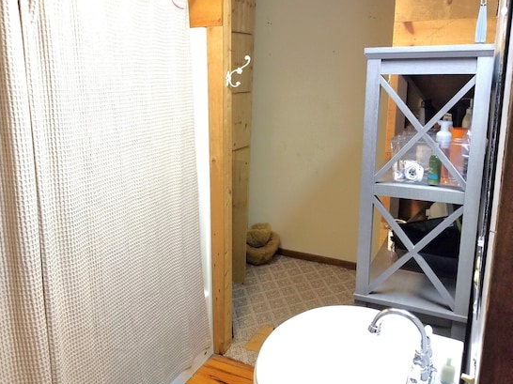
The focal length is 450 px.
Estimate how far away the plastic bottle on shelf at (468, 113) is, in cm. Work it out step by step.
Edge pixels: (471, 98), (467, 128)
Real size ≈ 8.5 cm
Apparent size = √((471 − 467)² + (128 − 98)²) = 30 px
Depth = focal length × real size ÷ apparent size = 450 × 8.5 ÷ 30 = 127.5 cm
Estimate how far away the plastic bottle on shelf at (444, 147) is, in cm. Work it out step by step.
Edge pixels: (443, 119), (443, 183)
Real size ≈ 17.1 cm
Apparent size = 183 − 119 = 64 px
Depth = focal length × real size ÷ apparent size = 450 × 17.1 ÷ 64 = 120.2 cm
